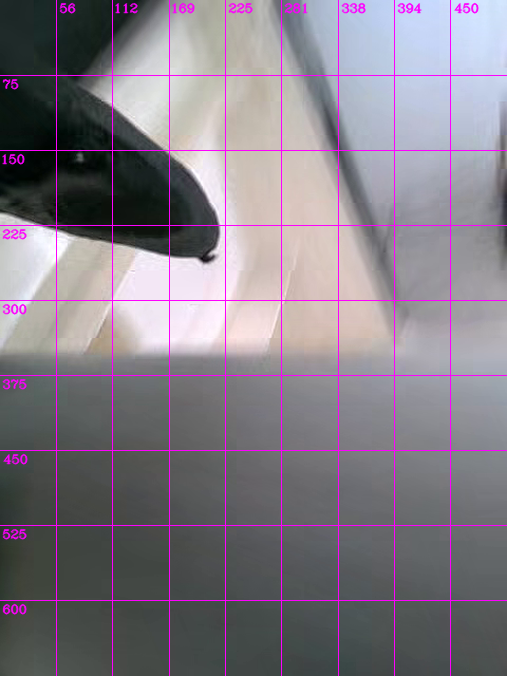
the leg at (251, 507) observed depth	7 cm
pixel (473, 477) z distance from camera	6 cm
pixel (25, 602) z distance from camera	9 cm
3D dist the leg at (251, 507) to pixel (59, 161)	6 cm
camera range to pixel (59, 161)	6 cm
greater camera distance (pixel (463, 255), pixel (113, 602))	pixel (463, 255)
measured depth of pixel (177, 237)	9 cm
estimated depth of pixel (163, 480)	8 cm
